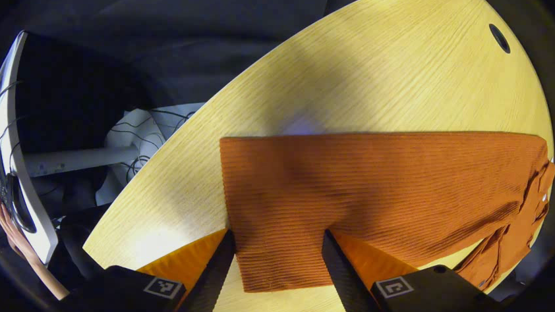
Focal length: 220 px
Compute the depth of the spot at pixel [392, 165] in camera coordinates. Report lengths in centimetres. Tell me briefly. Answer: Close to 12.3 centimeters.
Compute the depth of the spot at pixel [213, 300] in camera coordinates. Report lengths in centimetres. Tell me briefly. Answer: Close to 8.4 centimeters.
Compute the depth of the spot at pixel [118, 208] in camera coordinates. Report lengths in centimetres. Tell me briefly. Answer: Close to 12.0 centimeters.
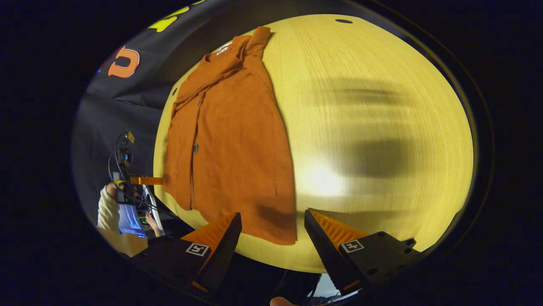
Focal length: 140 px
Compute the depth of the spot at pixel [387, 177] in camera coordinates. Report lengths in centimetres. Tell me briefly. Answer: Close to 10.0 centimeters.
Compute the depth of the spot at pixel [249, 145] in camera coordinates. Report lengths in centimetres. Tell me briefly. Answer: Close to 18.2 centimeters.
Compute the depth of the spot at pixel [251, 72] in camera coordinates. Report lengths in centimetres. Tell me briefly. Answer: Close to 20.1 centimeters.
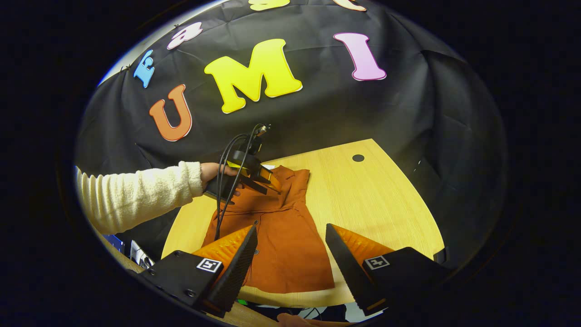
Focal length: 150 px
Compute the depth of the spot at pixel [199, 211] in camera coordinates. Report lengths in centimetres. Tell me briefly. Answer: Close to 60.1 centimeters.
Compute the depth of the spot at pixel [302, 270] in camera coordinates. Report lengths in centimetres. Tell me briefly. Answer: Close to 28.4 centimeters.
Compute the depth of the spot at pixel [398, 172] in camera coordinates. Report lengths in centimetres. Tell me briefly. Answer: Close to 44.8 centimeters.
